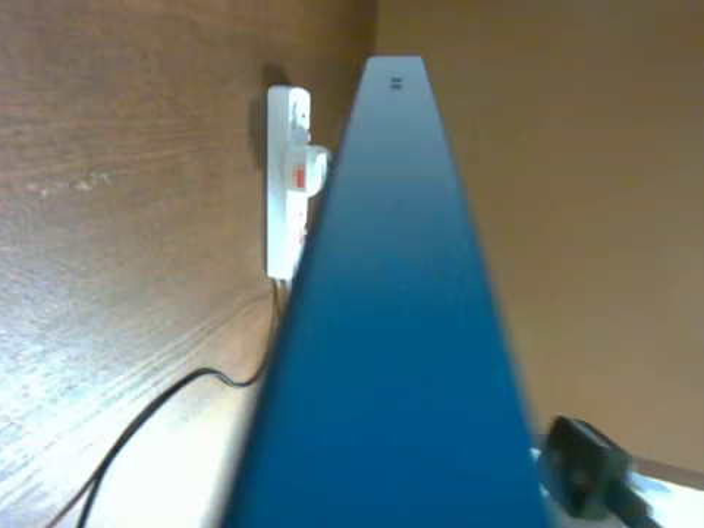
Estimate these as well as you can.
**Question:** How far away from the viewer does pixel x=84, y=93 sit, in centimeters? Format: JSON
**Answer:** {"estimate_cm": 28.8}

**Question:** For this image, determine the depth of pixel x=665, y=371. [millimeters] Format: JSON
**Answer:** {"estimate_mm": 805}

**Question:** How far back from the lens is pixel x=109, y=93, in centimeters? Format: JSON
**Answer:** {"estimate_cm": 30.4}

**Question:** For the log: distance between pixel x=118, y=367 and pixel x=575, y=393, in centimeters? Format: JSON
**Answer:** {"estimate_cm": 81.2}

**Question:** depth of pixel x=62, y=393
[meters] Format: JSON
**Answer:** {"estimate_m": 0.304}

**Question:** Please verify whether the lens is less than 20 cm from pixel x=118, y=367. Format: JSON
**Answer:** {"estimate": false}

